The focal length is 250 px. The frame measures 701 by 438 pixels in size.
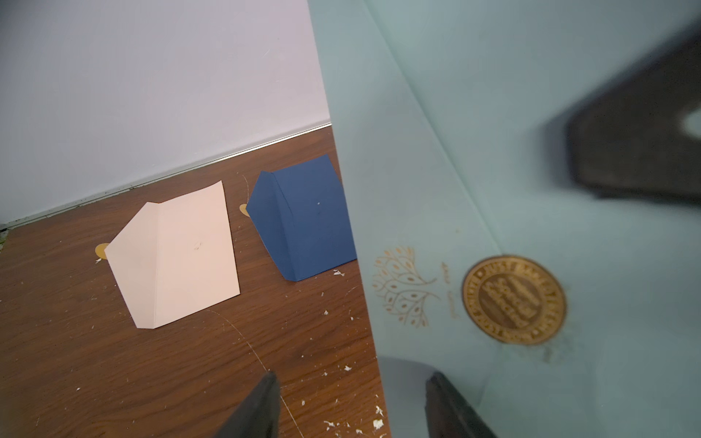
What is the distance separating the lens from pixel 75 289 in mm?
352

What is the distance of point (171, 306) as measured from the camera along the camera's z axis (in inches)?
12.84

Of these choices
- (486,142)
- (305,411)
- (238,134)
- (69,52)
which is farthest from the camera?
(238,134)

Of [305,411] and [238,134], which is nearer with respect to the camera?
[305,411]

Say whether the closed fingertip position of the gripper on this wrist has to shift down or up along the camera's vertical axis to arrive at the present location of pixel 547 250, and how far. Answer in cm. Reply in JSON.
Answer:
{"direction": "up", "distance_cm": 4.8}

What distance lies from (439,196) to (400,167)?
0.55 inches

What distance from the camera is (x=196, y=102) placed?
1.379 feet

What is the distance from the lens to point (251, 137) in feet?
1.619

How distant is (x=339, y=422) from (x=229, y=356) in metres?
0.143

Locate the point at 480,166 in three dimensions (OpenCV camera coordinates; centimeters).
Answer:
(3.5, -1.8, 6.6)

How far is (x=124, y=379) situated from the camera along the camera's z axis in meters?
0.282

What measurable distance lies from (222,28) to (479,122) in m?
0.462

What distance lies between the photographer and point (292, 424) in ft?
0.811

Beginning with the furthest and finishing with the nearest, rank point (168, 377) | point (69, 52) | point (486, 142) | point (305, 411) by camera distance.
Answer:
point (69, 52) > point (168, 377) > point (305, 411) > point (486, 142)

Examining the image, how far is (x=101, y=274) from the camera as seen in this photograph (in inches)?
14.30

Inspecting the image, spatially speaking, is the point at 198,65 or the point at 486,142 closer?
the point at 486,142

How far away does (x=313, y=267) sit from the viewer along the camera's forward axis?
338 mm

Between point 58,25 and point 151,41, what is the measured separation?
9.4cm

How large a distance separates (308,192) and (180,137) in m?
0.264

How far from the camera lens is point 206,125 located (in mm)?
450

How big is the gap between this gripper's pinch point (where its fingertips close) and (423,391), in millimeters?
27

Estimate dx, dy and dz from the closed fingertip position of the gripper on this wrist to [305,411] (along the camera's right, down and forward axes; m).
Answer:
(-0.047, 0.116, 0.158)

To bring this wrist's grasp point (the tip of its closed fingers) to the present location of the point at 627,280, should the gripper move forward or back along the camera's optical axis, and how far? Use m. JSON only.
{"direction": "back", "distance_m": 0.037}

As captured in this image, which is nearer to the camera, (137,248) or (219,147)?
(137,248)

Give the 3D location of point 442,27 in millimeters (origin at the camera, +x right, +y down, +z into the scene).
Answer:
(23, -49, 61)

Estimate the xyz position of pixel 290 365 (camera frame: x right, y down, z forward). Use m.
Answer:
(-0.068, 0.134, 0.277)

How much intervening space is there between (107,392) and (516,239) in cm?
41.6
